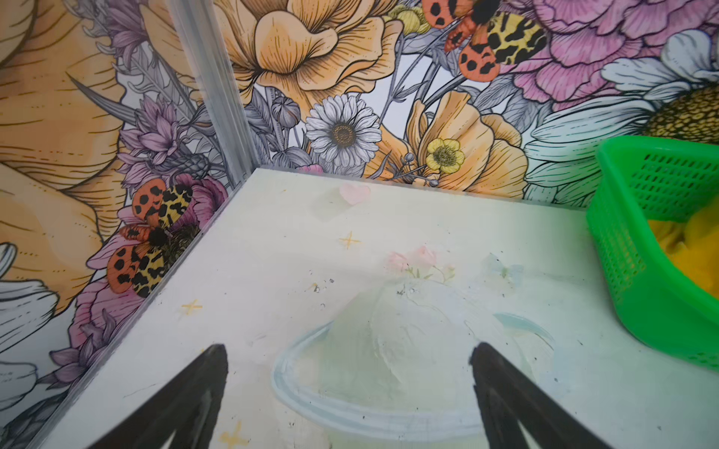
Measured from the camera, point x=638, y=124 sits behind point x=615, y=219 by 4.2 centimetres.
The scene depth at point x=211, y=156 is 41.9 centimetres.
Of point x=454, y=157 and point x=407, y=252, the shallower in depth is point x=407, y=252.
Along the camera's viewing axis, point x=51, y=282 is 23.9 centimetres out.
The camera sees point x=184, y=97 at a depth of 35.3 centimetres.
The direct distance between point x=211, y=156 and point x=615, y=219 works out to 54.8 centimetres.
